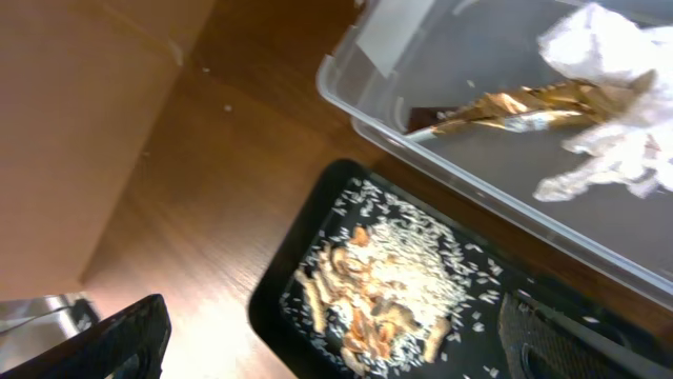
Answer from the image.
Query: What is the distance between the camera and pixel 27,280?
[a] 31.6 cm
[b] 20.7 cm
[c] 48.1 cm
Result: c
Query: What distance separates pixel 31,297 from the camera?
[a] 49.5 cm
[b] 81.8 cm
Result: a
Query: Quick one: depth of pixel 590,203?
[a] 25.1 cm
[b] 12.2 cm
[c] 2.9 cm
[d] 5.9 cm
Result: a
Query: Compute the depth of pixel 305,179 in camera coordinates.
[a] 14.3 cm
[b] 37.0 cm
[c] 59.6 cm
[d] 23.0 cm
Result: b
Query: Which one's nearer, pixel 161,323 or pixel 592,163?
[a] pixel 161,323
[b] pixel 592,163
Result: a
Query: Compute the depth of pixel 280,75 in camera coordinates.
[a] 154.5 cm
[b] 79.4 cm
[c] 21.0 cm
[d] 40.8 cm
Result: d
